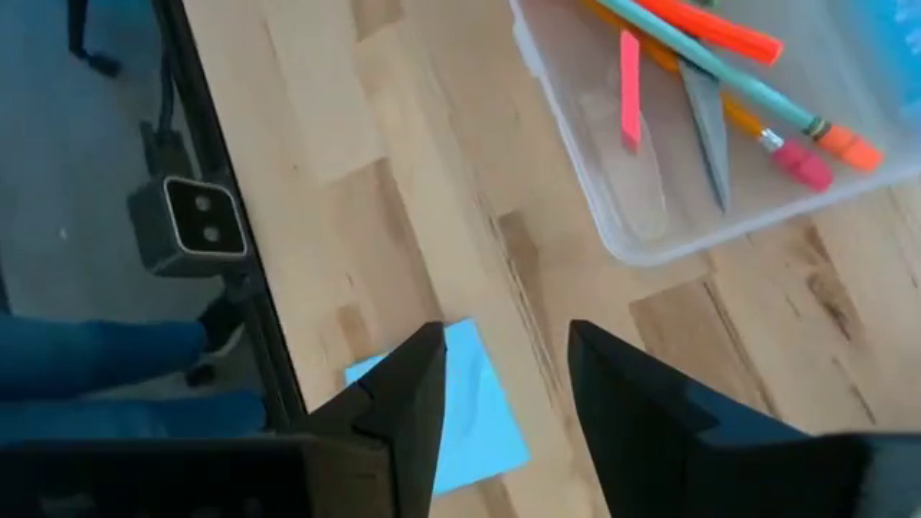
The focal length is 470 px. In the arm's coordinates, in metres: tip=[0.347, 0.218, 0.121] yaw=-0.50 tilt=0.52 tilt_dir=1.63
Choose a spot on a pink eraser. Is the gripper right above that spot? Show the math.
Pink eraser: at (628, 41)
Where the gripper would land: (565, 317)
Error right in the image ≈ 0.033 m
Error up in the image ≈ 0.134 m
Image right, in the arm's axes = (cos(yaw), sin(yaw)) = (cos(-0.50), sin(-0.50)) = (0.878, -0.479)
Image up, in the arm's axes = (-sin(yaw), cos(yaw)) = (0.479, 0.878)
Move = error right × image right + error up × image up = 0.033 × (0.878, -0.479) + 0.134 × (0.479, 0.878) = (0.093, 0.102) m
Goal = tip + move = (0.347, 0.218) + (0.093, 0.102) = (0.440, 0.320) m
Length of the move = √(0.093² + 0.102²) = 0.138 m
Lined up (within 0.02 m)? 0.138 ≥ 0.02, so no
